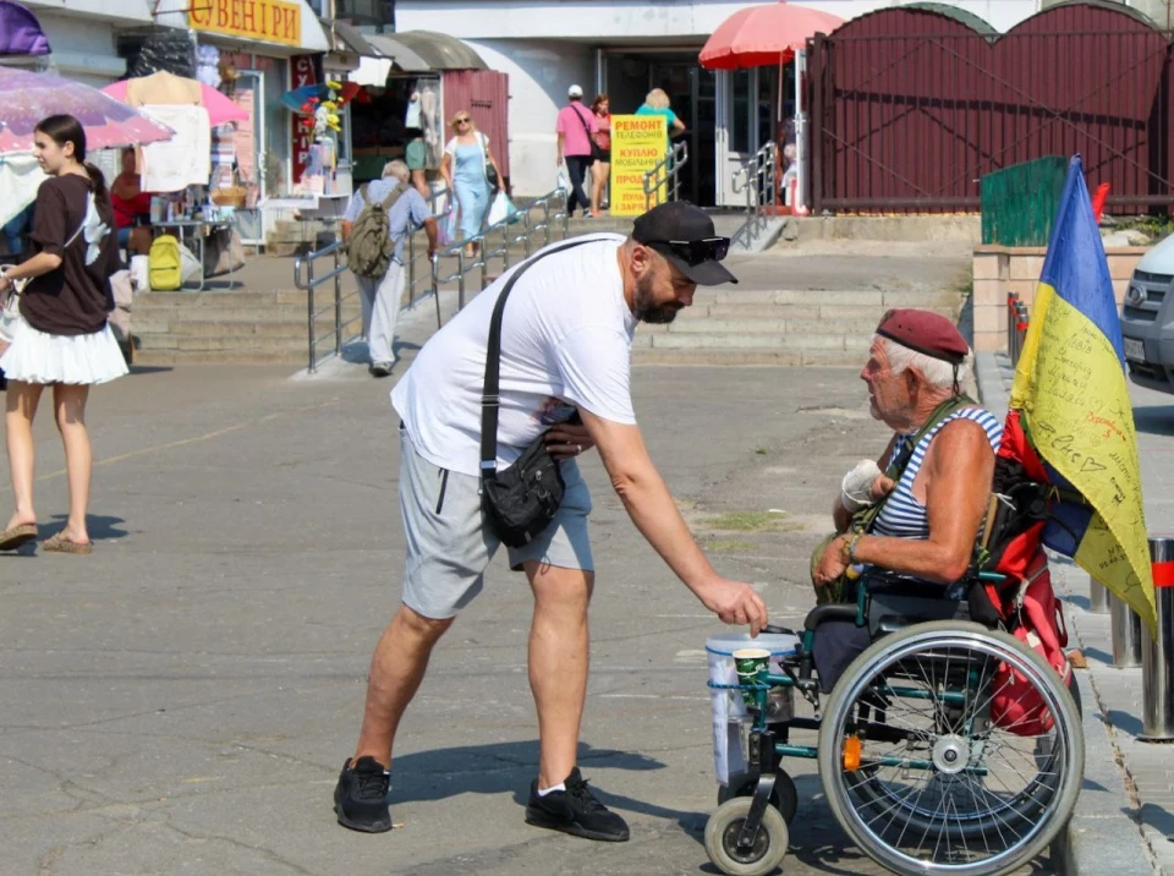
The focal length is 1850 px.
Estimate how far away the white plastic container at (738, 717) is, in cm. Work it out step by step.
Edges: (722, 634), (726, 785)
Actual span ≈ 37.4 cm
Apparent span = √((726 - 722)² + (785 - 634)²) = 151 px
Depth = focal length · actual span / apparent span = 1850 · 37.4 / 151 = 458.2 cm
